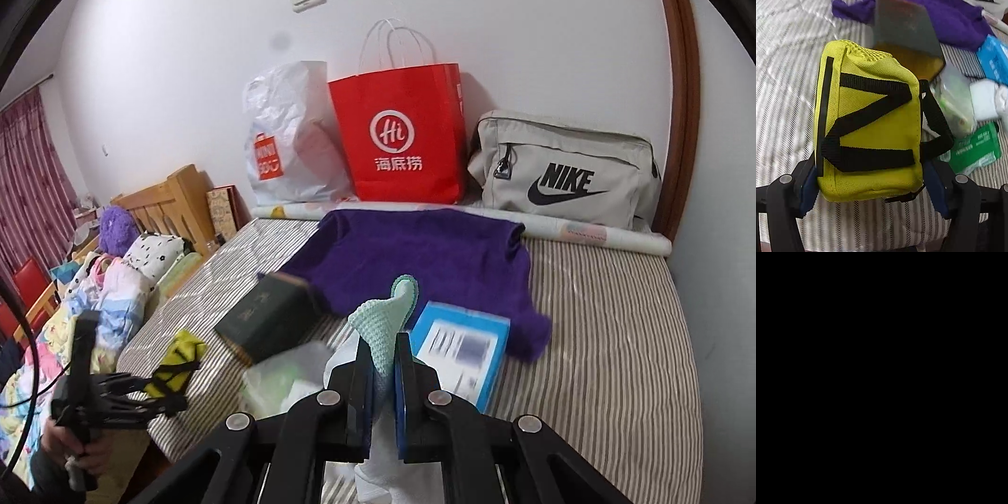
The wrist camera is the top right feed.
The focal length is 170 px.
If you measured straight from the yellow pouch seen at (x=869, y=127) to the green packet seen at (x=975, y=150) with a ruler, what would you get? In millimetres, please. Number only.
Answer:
162
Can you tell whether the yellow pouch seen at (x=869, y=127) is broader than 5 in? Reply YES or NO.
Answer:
NO.
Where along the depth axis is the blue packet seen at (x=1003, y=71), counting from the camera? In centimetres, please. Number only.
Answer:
23.1
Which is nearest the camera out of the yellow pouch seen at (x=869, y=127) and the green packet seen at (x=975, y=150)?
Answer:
yellow pouch
